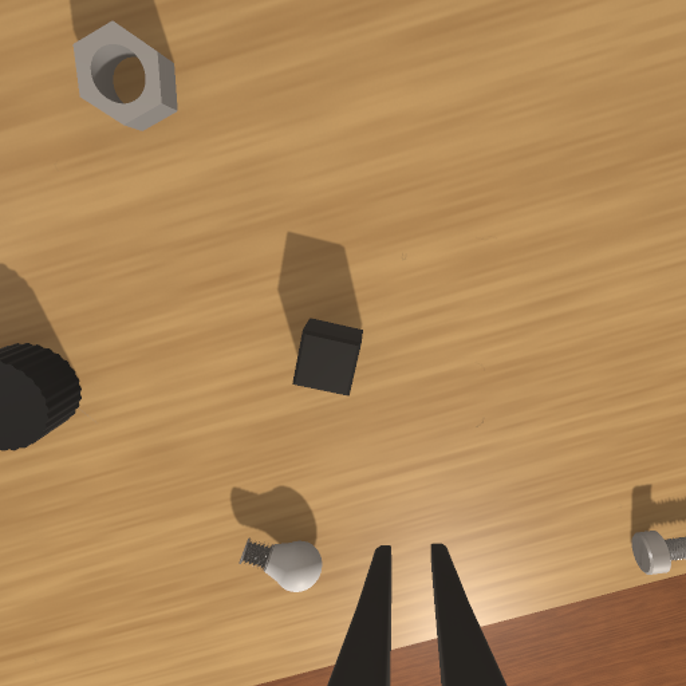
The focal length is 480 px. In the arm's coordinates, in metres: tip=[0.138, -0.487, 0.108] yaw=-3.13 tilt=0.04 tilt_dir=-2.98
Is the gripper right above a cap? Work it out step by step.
Cap: pixel (11, 395)
Spot straight below the gripper: (395, 388)
Gap right in the picture ≈ -0.142 m
Gap up in the picture ≈ 0.014 m
Picture right, in the arm's axes = (cos(yaw), sin(yaw)) = (cos(-3.13), sin(-3.13)) = (-1.000, -0.012)
Picture up, in the arm's axes = (-sin(yaw), cos(yaw)) = (0.012, -1.000)
Move = gap right × picture right + gap up × picture up = -0.142 × (-1.000, -0.012) + 0.014 × (0.012, -1.000) = (0.142, -0.012) m
Goal = tip + move = (0.138, -0.487) + (0.142, -0.012) = (0.280, -0.499) m
Length of the move = √(0.142² + (-0.012)²) = 0.143 m
Lined up (within 0.02 m)? 0.143 ≥ 0.02, so no
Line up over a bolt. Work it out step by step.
Bolt: pixel (674, 548)
Spot straight below the gripper: (395, 388)
Gap right in the picture ≈ 0.128 m
Gap up in the picture ≈ -0.083 m
Picture right, in the arm's axes = (cos(yaw), sin(yaw)) = (cos(-3.13), sin(-3.13)) = (-1.000, -0.012)
Picture up, in the arm's axes = (-sin(yaw), cos(yaw)) = (0.012, -1.000)
Move = gap right × picture right + gap up × picture up = 0.128 × (-1.000, -0.012) + (-0.083) × (0.012, -1.000) = (-0.129, 0.081) m
Goal = tip + move = (0.138, -0.487) + (-0.129, 0.081) = (0.009, -0.406) m
Length of the move = √((-0.129)² + 0.081²) = 0.152 m
Lined up before moving (within 0.02 m)? 0.152 ≥ 0.02, so no
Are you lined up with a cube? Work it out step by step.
Cube: pixel (327, 357)
Spot straight below the gripper: (395, 388)
Gap right in the picture ≈ -0.025 m
Gap up in the picture ≈ 0.022 m
Picture right, in the arm's axes = (cos(yaw), sin(yaw)) = (cos(-3.13), sin(-3.13)) = (-1.000, -0.012)
Picture up, in the arm's axes = (-sin(yaw), cos(yaw)) = (0.012, -1.000)
Move = gap right × picture right + gap up × picture up = -0.025 × (-1.000, -0.012) + 0.022 × (0.012, -1.000) = (0.025, -0.022) m
Goal = tip + move = (0.138, -0.487) + (0.025, -0.022) = (0.163, -0.509) m
Length of the move = √(0.025² + (-0.022)²) = 0.033 m
Lined up (within 0.02 m)? 0.033 ≥ 0.02, so no
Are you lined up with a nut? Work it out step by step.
Nut: pixel (103, 64)
Spot straight below the gripper: (395, 388)
Gap right in the picture ≈ -0.092 m
Gap up in the picture ≈ 0.123 m
Picture right, in the arm's axes = (cos(yaw), sin(yaw)) = (cos(-3.13), sin(-3.13)) = (-1.000, -0.012)
Picture up, in the arm's axes = (-sin(yaw), cos(yaw)) = (0.012, -1.000)
Move = gap right × picture right + gap up × picture up = -0.092 × (-1.000, -0.012) + 0.123 × (0.012, -1.000) = (0.093, -0.122) m
Goal = tip + move = (0.138, -0.487) + (0.093, -0.122) = (0.231, -0.609) m
Length of the move = √(0.093² + (-0.122)²) = 0.153 m
Lined up (within 0.02 m)? 0.153 ≥ 0.02, so no
